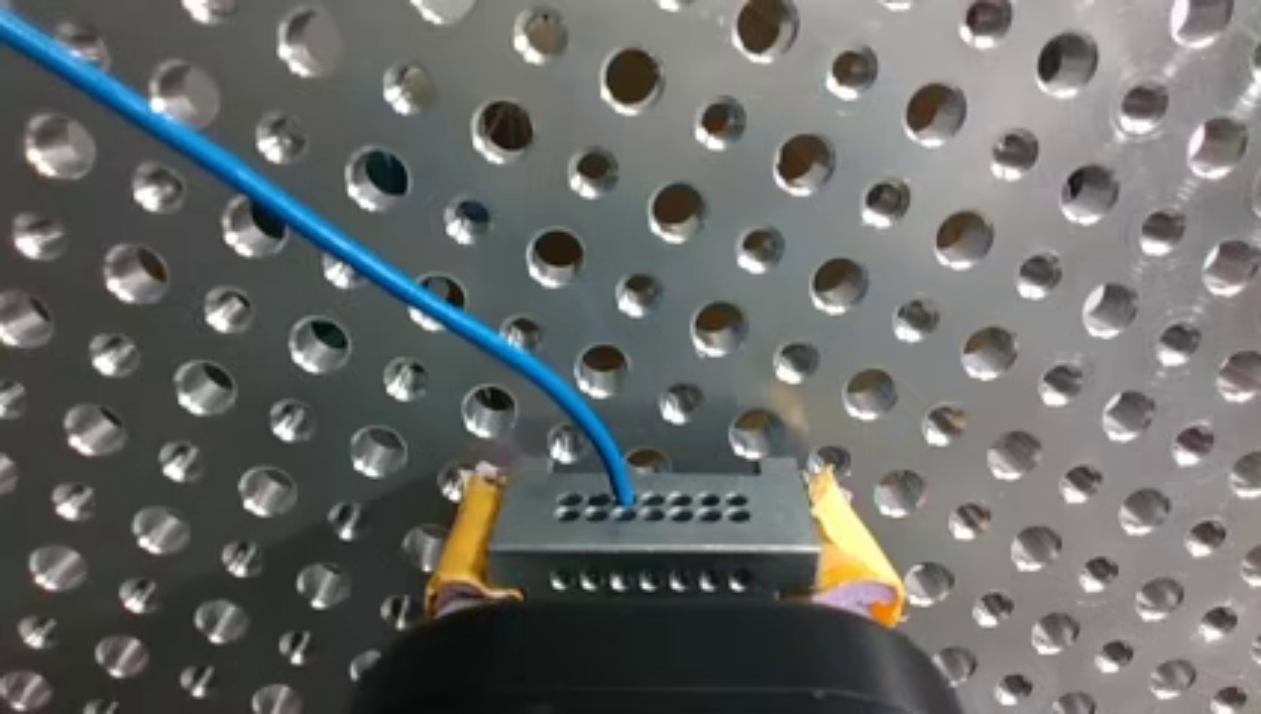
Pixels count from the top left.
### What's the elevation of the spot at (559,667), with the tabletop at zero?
about 0.072 m

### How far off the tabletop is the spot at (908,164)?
about 0.000 m

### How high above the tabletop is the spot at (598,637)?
about 0.069 m

